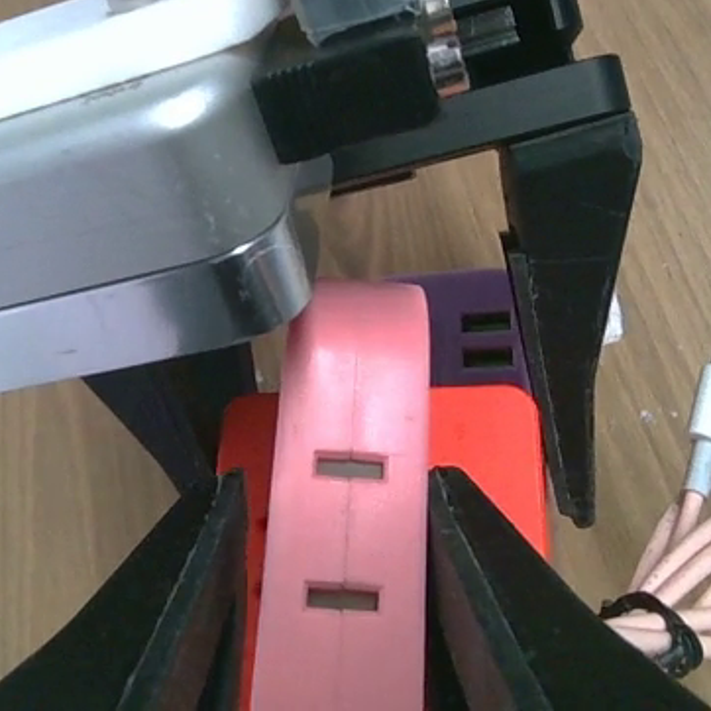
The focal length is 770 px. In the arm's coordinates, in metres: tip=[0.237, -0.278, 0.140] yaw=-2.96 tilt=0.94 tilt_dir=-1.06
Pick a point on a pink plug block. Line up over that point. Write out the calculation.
Pink plug block: pixel (340, 641)
Where the gripper would land: (329, 524)
Gap right in the picture ≈ 0.005 m
Gap up in the picture ≈ -0.012 m
Picture right, in the arm's axes = (cos(yaw), sin(yaw)) = (cos(-2.96), sin(-2.96)) = (-0.984, -0.181)
Picture up, in the arm's axes = (-sin(yaw), cos(yaw)) = (0.181, -0.984)
Move = gap right × picture right + gap up × picture up = 0.005 × (-0.984, -0.181) + (-0.012) × (0.181, -0.984) = (-0.007, 0.011) m
Goal = tip + move = (0.237, -0.278) + (-0.007, 0.011) = (0.230, -0.267) m
Length of the move = √((-0.007)² + 0.011²) = 0.013 m
Already lined up (within 0.02 m)? 0.013 < 0.02, so yes
